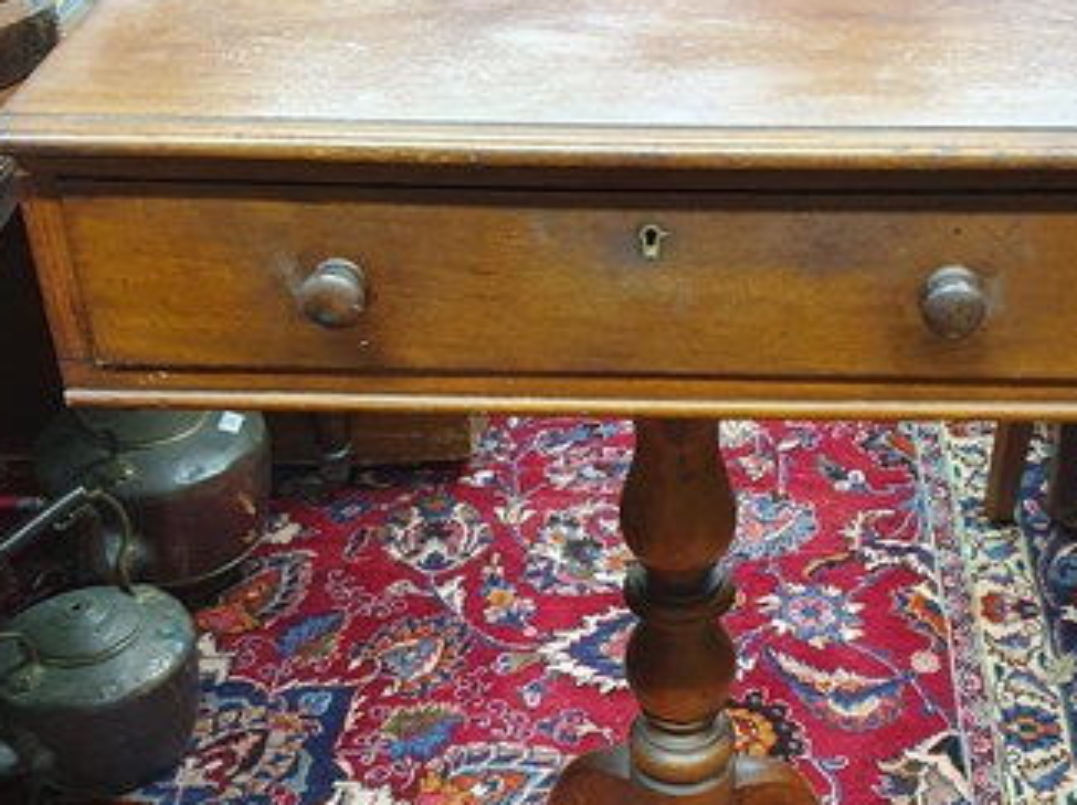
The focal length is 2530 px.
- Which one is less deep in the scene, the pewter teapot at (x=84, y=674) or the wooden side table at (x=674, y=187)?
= wooden side table
